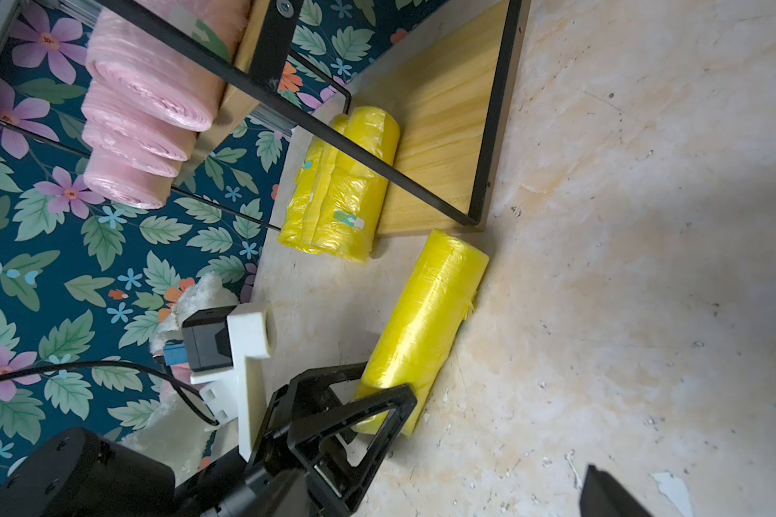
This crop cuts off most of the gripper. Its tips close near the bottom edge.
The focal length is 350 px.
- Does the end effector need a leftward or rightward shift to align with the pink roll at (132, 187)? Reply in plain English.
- Measured against the claw, the pink roll at (132, 187) lies left.
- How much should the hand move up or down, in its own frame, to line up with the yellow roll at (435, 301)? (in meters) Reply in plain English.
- The TCP, moving up or down in the tool frame to center on the yellow roll at (435, 301), needs to go 0.025 meters down.
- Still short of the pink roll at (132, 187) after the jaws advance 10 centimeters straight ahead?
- Yes
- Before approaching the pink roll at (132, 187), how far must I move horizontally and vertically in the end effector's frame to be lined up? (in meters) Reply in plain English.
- In the gripper's own frame, pointing the fingers straight at the pink roll at (132, 187) calls for a shift of 0.228 meters left and 0.033 meters up.
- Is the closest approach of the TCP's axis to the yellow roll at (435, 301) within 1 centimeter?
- No
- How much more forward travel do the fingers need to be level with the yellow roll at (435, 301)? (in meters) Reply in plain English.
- Only counting the approach direction, the yellow roll at (435, 301) is forward of the fingertip plane by 0.144 meters.
